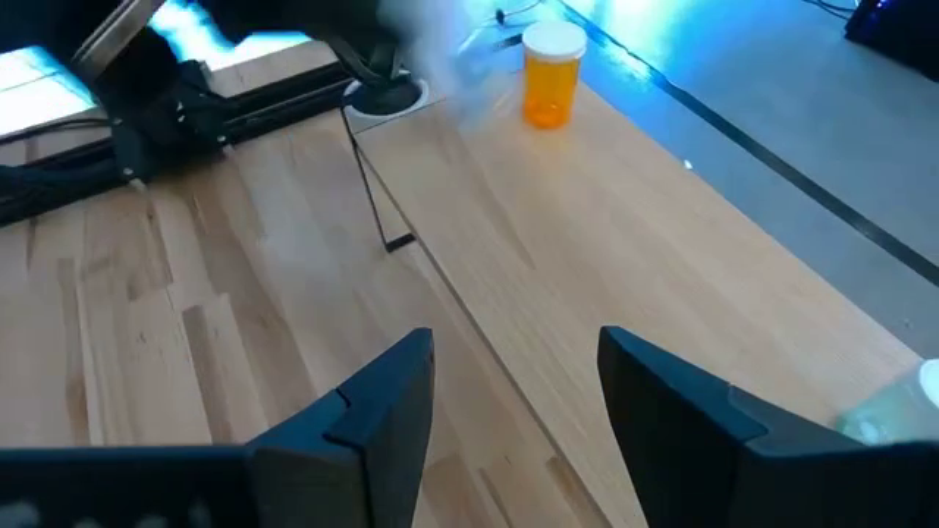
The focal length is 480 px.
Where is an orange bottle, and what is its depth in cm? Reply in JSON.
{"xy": [552, 77], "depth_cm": 33.9}
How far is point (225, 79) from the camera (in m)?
0.667
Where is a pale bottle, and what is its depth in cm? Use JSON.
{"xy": [898, 408], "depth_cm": 19.9}
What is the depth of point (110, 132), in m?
0.609
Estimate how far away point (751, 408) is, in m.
0.067
